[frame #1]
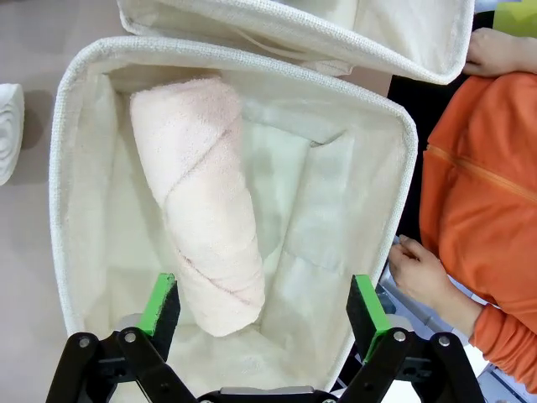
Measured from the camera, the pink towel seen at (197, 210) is 20 centimetres away.
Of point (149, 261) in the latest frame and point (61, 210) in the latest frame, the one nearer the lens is point (61, 210) in the latest frame.
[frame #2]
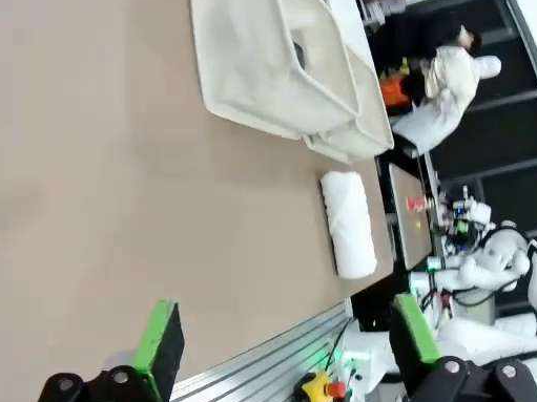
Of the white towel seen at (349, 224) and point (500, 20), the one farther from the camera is point (500, 20).
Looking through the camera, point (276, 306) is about 53 centimetres away.
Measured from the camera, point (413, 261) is 206 centimetres away.
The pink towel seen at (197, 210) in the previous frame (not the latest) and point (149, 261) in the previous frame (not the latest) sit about 11 centimetres from each other.
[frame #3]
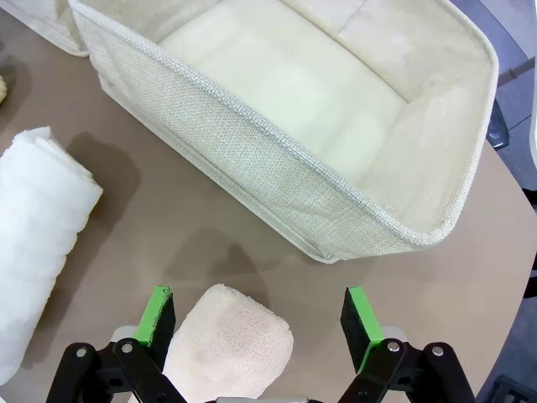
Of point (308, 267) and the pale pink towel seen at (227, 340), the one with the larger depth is point (308, 267).
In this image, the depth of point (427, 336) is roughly 27 centimetres.
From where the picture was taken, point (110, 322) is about 22 centimetres away.
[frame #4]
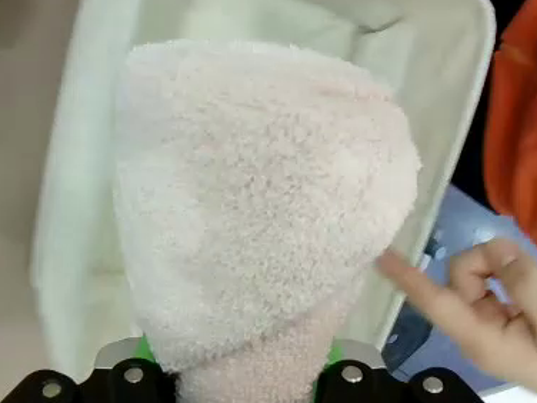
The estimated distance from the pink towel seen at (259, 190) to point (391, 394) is 6 centimetres.
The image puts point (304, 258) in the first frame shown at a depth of 30 centimetres.
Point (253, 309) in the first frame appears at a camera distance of 26 centimetres.
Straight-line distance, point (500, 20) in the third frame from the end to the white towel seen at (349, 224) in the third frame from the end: 467 centimetres.
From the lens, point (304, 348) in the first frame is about 29 centimetres away.
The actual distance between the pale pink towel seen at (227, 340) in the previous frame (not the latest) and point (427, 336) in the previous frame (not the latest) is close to 22 centimetres.
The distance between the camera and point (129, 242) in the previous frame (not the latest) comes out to 23 centimetres.
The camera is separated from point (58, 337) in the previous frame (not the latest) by 20 centimetres.
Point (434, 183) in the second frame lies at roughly 415 centimetres from the camera.
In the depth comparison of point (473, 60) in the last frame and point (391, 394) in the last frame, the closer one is point (391, 394) in the last frame.
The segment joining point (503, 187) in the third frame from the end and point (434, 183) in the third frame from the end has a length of 85 centimetres.
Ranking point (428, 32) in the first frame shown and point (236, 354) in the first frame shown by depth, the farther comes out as point (236, 354) in the first frame shown.
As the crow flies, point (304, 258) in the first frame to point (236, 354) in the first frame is 12 centimetres.
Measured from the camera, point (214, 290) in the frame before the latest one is 19 centimetres away.
